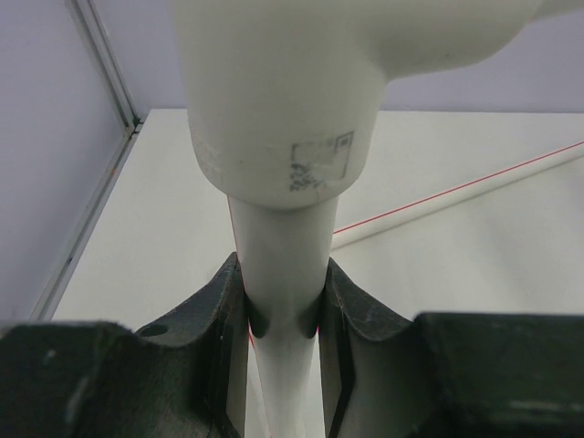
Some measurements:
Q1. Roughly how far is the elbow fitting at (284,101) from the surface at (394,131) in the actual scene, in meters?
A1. 0.612

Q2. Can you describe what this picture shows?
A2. Black gripper fingers hold a white pipe with a wider white fitting at its upper end, above a pale surface where another white pipe with a red line lies.

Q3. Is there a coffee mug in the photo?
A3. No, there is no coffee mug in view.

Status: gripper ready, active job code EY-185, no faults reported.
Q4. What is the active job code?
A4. EY-185

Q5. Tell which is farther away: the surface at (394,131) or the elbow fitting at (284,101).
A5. surface at (394,131)

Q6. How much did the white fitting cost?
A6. The photo can't tell me that.

